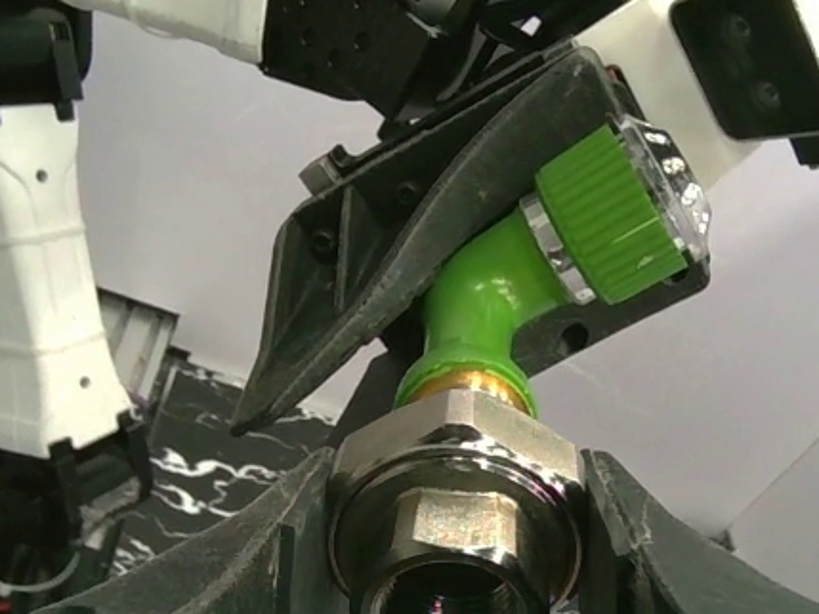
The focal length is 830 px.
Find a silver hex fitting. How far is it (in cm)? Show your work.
Position in the image: (459, 487)
Opposite edges: (331, 531), (579, 538)
Size in pixels = √((579 − 331)² + (538 − 531)²) = 248 px
Actual size ≈ 3.7 cm
Depth = focal length × actual size ÷ size in pixels = 830 × 3.7 ÷ 248 = 12.4 cm
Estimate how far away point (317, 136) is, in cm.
71.9
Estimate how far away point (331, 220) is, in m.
0.229
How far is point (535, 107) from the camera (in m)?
0.195
